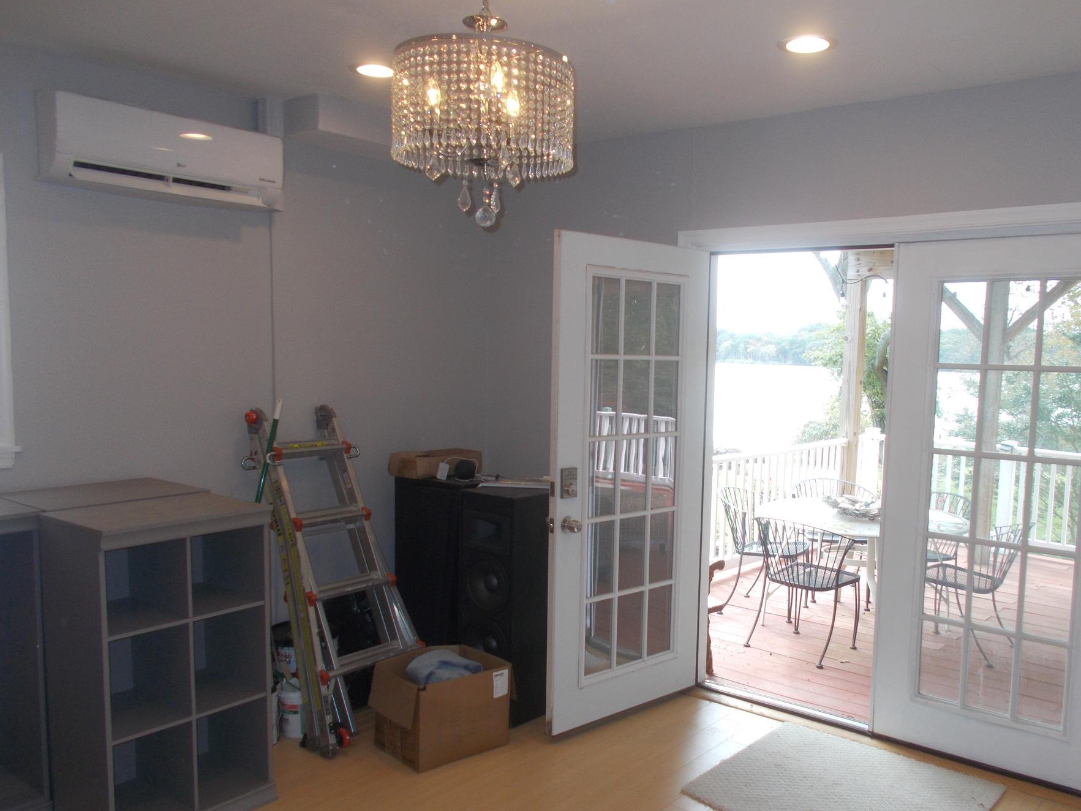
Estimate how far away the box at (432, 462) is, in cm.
449.6
